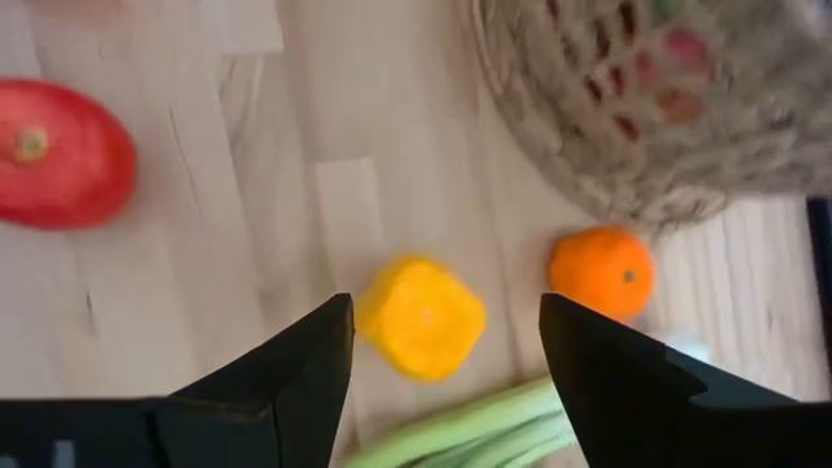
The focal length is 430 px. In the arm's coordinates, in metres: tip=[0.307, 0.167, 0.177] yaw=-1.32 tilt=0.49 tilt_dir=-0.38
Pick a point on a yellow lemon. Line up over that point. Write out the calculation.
Yellow lemon: at (421, 319)
Where the gripper would land: (347, 271)
Error right in the picture ≈ 0.032 m
Error up in the picture ≈ -0.024 m
Picture right, in the arm's axes = (cos(yaw), sin(yaw)) = (cos(-1.32), sin(-1.32)) = (0.248, -0.969)
Picture up, in the arm's axes = (-sin(yaw), cos(yaw)) = (0.969, 0.248)
Move = error right × picture right + error up × picture up = 0.032 × (0.248, -0.969) + (-0.024) × (0.969, 0.248) = (-0.015, -0.037) m
Goal = tip + move = (0.307, 0.167) + (-0.015, -0.037) = (0.292, 0.130) m
Distance to move = √((-0.015)² + (-0.037)²) = 0.040 m
Lined up before the move (within 0.02 m)? 0.040 ≥ 0.02, so no
